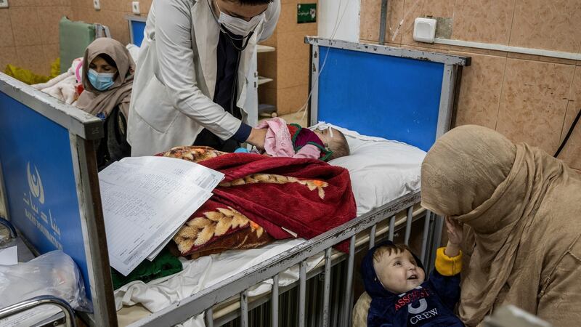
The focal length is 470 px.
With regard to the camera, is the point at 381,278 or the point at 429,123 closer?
the point at 381,278

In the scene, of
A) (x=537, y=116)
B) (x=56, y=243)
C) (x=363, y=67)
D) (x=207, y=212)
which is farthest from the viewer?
(x=363, y=67)

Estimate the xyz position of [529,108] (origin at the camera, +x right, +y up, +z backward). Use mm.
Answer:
(914, 210, -1802)

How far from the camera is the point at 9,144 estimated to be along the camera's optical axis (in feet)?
4.35

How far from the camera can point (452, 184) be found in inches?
49.5

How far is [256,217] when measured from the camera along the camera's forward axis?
1453 mm

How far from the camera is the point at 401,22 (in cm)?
210

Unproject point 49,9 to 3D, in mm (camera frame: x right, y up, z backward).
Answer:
(-2611, 1661, -5098)

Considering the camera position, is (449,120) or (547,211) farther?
(449,120)

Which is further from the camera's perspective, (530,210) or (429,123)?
(429,123)

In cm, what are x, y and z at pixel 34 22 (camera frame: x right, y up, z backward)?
(-272, 150, -500)

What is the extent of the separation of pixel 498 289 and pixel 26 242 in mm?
1376

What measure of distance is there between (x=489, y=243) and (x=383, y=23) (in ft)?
3.89

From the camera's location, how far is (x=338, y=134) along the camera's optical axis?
216cm

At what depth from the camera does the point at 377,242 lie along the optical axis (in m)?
1.76

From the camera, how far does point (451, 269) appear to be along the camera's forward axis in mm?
1502

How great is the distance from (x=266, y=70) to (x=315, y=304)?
3506mm

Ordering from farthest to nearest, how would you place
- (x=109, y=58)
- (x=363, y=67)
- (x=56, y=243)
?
(x=109, y=58) → (x=363, y=67) → (x=56, y=243)

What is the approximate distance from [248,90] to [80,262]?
267 centimetres

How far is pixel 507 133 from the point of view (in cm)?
189

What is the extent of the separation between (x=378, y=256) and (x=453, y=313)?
294 millimetres

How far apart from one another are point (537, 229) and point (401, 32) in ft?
3.85

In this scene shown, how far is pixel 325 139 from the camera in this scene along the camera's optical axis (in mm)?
2117
